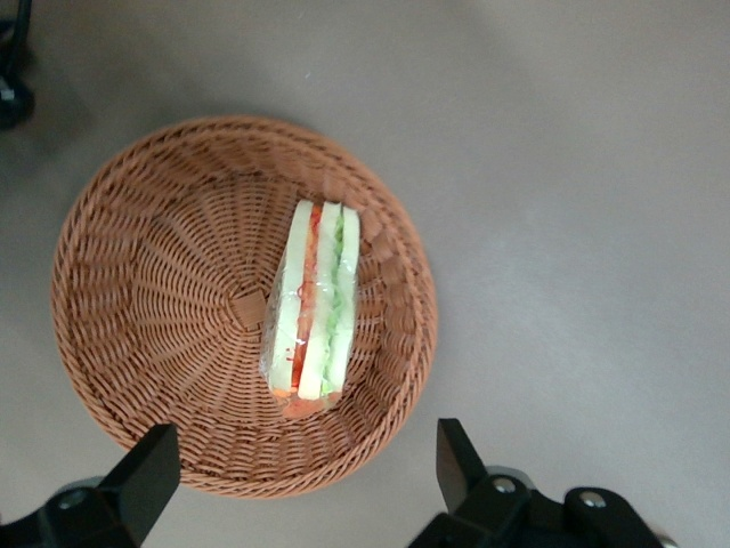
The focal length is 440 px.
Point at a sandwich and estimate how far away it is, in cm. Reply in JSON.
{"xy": [311, 303], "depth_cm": 27.8}
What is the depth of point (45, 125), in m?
0.369
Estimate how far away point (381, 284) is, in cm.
35.7
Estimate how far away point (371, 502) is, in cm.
40.9
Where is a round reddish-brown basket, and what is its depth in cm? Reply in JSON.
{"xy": [147, 285], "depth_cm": 37.0}
